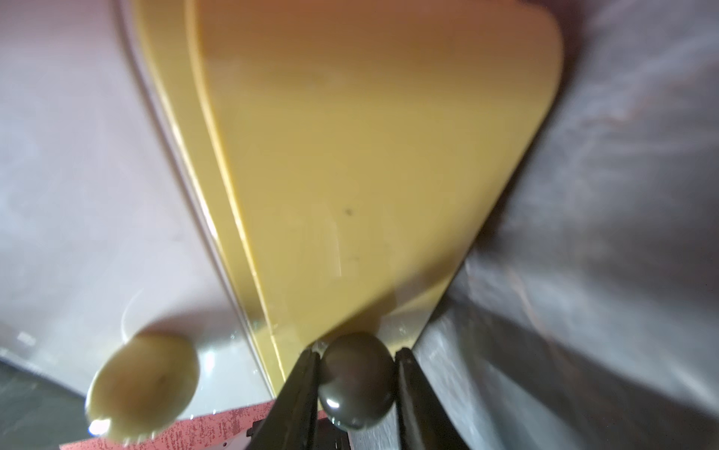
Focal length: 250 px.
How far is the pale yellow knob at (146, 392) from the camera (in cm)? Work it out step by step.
True size ≈ 2.7 cm
Opposite edges: (109, 360), (176, 418)
Size in pixels = √((176 − 109)² + (418 − 360)²) = 89 px
Depth = focal length × true size / size in pixels = 250 × 2.7 / 89 = 7.6 cm
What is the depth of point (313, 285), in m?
0.071
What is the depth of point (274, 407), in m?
0.067
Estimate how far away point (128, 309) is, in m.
0.076
